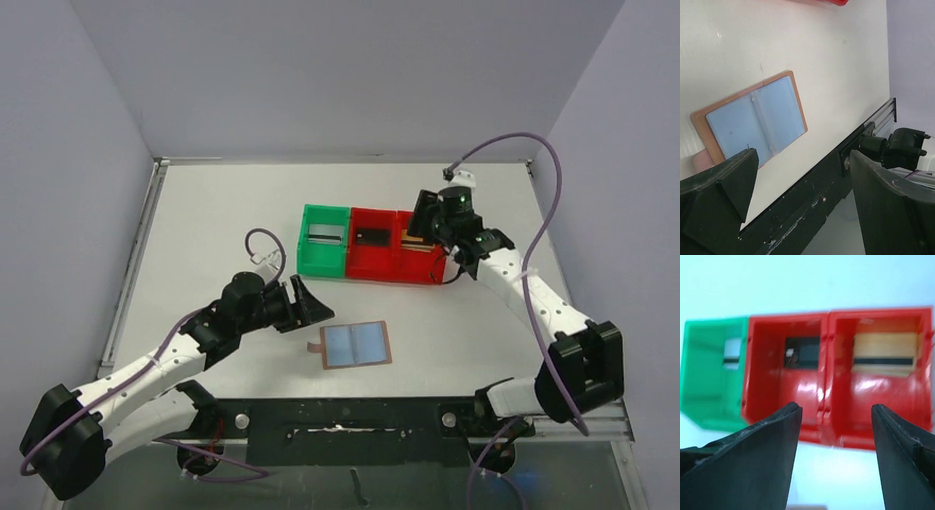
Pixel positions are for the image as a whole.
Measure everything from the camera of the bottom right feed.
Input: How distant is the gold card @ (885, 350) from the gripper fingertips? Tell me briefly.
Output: 18.2 cm, roughly.
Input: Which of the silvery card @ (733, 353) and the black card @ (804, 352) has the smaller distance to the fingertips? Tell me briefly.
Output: The black card.
